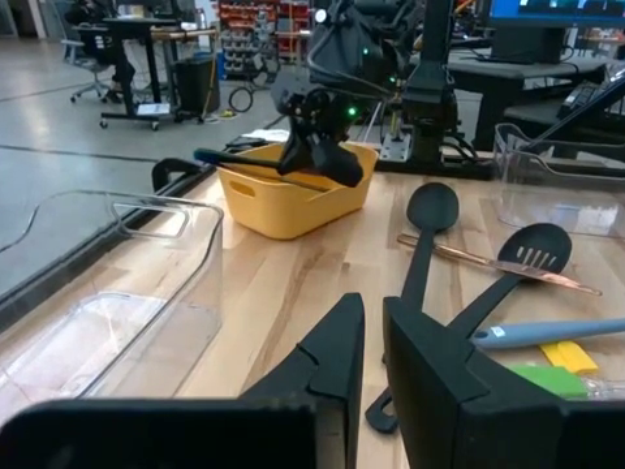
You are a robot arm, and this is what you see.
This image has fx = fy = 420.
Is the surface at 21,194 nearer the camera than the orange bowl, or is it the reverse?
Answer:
orange bowl
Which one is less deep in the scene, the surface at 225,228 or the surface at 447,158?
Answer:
surface at 225,228
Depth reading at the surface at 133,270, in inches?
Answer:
18.5
